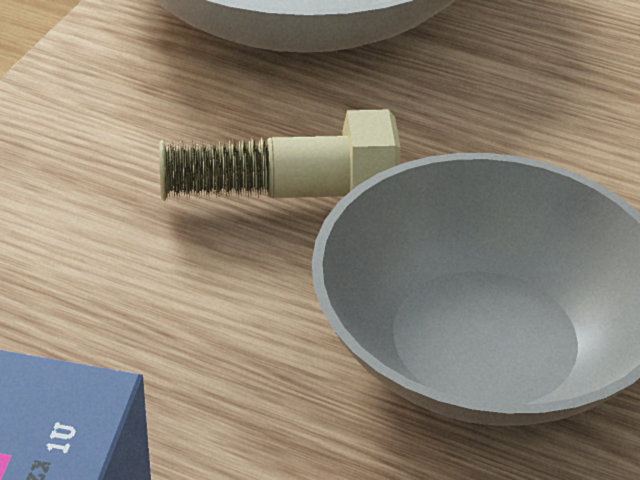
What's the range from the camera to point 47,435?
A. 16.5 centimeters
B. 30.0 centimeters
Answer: B. 30.0 centimeters
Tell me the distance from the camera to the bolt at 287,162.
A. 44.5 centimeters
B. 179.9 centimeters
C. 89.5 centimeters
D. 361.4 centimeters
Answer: A. 44.5 centimeters
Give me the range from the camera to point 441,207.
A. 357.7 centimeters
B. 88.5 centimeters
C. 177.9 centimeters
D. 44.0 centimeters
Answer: D. 44.0 centimeters
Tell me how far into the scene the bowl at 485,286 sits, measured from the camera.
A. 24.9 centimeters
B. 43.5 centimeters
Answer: B. 43.5 centimeters
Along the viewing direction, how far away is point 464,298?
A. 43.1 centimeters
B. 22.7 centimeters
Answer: A. 43.1 centimeters
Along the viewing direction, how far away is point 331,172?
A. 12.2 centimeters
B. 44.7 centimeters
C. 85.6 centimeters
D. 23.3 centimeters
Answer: B. 44.7 centimeters
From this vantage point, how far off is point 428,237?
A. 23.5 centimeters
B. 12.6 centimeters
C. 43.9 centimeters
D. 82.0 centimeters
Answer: C. 43.9 centimeters
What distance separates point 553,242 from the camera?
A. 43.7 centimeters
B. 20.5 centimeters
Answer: A. 43.7 centimeters
